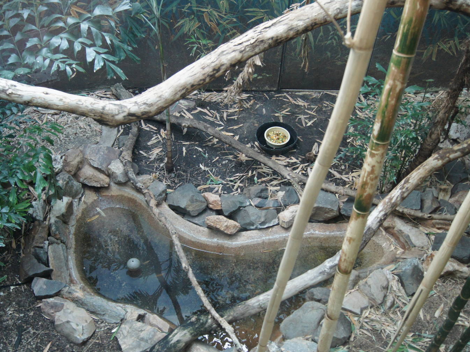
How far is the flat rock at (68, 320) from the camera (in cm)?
240.0
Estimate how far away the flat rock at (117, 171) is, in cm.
319.9
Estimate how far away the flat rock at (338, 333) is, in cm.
253.7
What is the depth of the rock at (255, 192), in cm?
311.6
